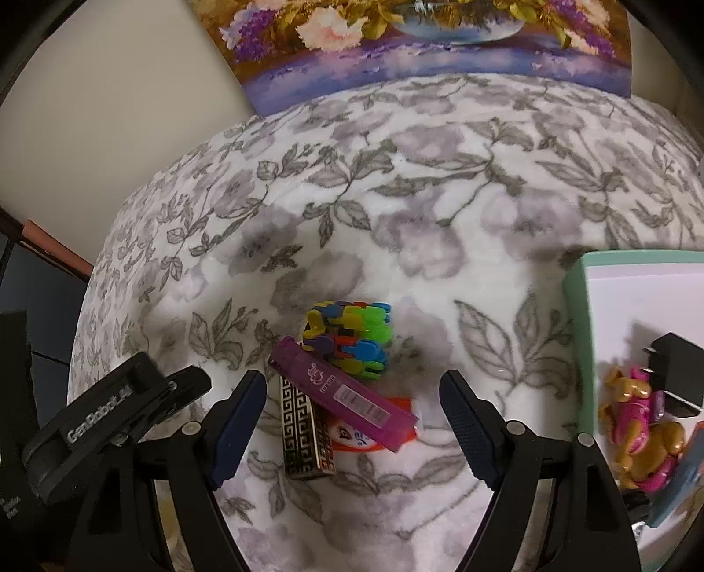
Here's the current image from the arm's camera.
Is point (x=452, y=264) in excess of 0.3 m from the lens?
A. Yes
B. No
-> B. No
